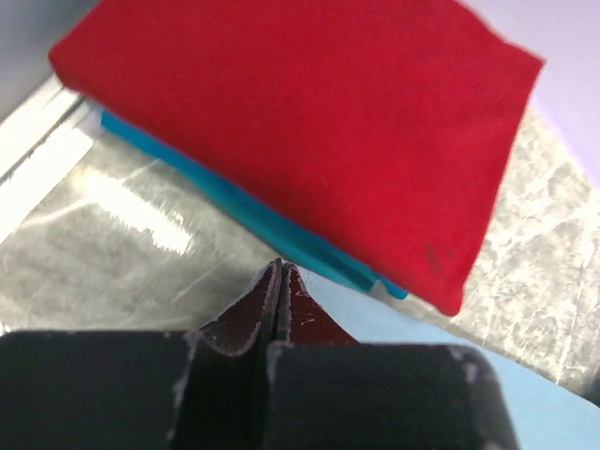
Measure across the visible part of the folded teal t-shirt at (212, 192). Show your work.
True size ≈ 19.9 cm
Edges: (101, 124), (370, 288)
Apparent size = √((370 − 101)² + (288 − 124)²) = 315 px
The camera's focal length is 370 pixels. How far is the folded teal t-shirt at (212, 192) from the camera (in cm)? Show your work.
Depth = focal length × true size / apparent size = 370 × 19.9 / 315 = 23.4 cm
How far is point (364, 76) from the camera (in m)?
0.200
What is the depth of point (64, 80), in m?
0.158
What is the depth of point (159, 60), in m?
0.163
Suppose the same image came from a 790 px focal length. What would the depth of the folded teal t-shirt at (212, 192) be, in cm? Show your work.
Depth = focal length × true size / apparent size = 790 × 19.9 / 315 = 49.9 cm
